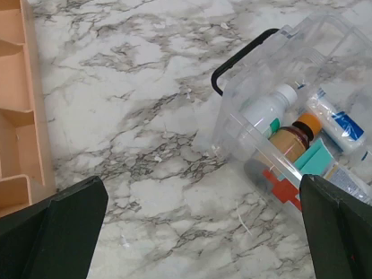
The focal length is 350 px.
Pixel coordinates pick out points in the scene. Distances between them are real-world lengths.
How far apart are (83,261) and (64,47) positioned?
1.201 feet

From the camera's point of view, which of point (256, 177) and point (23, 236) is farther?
point (256, 177)

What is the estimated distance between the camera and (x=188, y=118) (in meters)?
0.42

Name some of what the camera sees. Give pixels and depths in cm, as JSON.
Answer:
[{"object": "red box", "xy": [280, 185], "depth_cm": 33.3}]

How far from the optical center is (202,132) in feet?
1.36

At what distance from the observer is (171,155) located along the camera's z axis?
40.4cm

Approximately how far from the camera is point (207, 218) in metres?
0.38

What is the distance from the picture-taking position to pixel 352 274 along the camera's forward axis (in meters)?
0.09

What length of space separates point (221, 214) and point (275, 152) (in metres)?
0.13

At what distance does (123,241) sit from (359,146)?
0.28 meters

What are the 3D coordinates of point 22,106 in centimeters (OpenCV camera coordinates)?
(-17.0, -3.5, 38.5)

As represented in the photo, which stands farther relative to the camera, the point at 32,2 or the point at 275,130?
the point at 32,2

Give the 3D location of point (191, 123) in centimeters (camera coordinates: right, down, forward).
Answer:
(0.7, -1.9, 41.9)

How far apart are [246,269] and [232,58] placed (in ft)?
0.72

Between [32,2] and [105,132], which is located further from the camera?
[32,2]

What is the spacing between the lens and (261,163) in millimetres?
342

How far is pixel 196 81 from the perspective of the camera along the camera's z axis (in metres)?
0.44

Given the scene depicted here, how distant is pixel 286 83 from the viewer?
405 mm
